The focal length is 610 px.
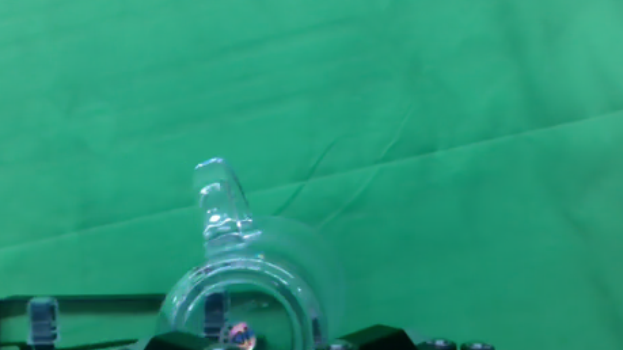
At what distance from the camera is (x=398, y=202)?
39.8 cm

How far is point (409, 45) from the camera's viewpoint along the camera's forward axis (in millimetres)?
400

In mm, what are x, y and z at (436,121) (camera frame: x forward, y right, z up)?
(398, 80, 35)

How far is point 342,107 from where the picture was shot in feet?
1.317

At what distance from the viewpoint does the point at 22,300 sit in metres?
0.406

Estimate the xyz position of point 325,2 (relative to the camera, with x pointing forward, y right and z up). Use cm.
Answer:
(40.4, 0.9, 11.4)

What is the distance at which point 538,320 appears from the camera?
39.1 centimetres

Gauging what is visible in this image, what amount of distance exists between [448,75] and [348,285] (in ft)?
0.493

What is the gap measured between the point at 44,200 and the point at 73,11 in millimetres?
130

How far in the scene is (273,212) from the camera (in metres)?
0.402

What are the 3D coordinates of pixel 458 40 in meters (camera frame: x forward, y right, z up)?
(0.399, 0.094, 0.087)

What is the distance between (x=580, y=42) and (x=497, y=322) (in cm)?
18.4

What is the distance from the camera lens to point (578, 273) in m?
0.391

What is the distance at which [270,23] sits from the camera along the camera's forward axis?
1.329 ft

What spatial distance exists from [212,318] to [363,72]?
0.205 metres

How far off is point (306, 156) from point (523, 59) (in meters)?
0.152

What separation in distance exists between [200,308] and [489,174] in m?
0.217

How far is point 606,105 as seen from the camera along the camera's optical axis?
39.2 centimetres
